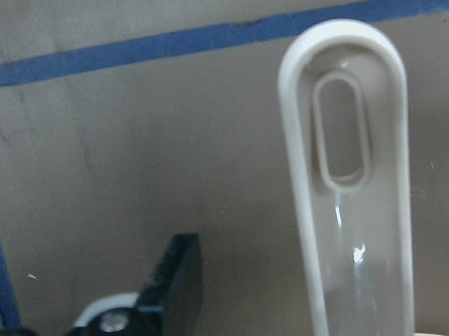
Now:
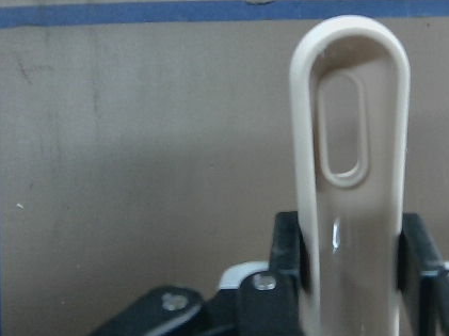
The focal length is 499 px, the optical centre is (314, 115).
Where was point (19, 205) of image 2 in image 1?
[31, 276]
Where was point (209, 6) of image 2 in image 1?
[192, 36]
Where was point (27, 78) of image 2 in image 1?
[10, 144]
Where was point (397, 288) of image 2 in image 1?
moved
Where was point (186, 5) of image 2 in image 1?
[166, 39]
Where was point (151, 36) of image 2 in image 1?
[134, 79]
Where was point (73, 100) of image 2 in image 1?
[63, 162]
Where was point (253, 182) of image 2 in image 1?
[269, 222]
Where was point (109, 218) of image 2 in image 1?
[125, 277]
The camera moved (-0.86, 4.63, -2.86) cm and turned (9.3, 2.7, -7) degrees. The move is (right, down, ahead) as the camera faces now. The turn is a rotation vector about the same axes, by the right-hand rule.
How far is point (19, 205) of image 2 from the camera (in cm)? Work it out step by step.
Same point in image 1: (31, 276)
Lens distortion: small
Without the rotation = (31, 276) rotated by (-9.3, -2.7, 7) degrees = (-45, 336)
Shift in y = 336 − 205 = 131 px
Pixels from centre = 336 − 115 = 221 px
Depth = (focal length × move down − pixels from centre × move ahead) / shift = (499 × 4.63 − 221 × (-2.86)) / 131 = (2310.37 − (-632.06)) / 131 = 2942.43 / 131 = 22.5 cm
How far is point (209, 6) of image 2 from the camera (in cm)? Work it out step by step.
Same point in image 1: (192, 36)
Lens distortion: small
Without the rotation = (192, 36) rotated by (-9.3, -2.7, 7) degrees = (174, 101)
Shift in y = 101 − 6 = 95 px
Pixels from centre = 101 − 115 = -14 px
Depth = (focal length × move down − pixels from centre × move ahead) / shift = (499 × 4.63 − (-14) × (-2.86)) / 95 = (2310.37 − 40.04) / 95 = 2270.33 / 95 = 23.9 cm
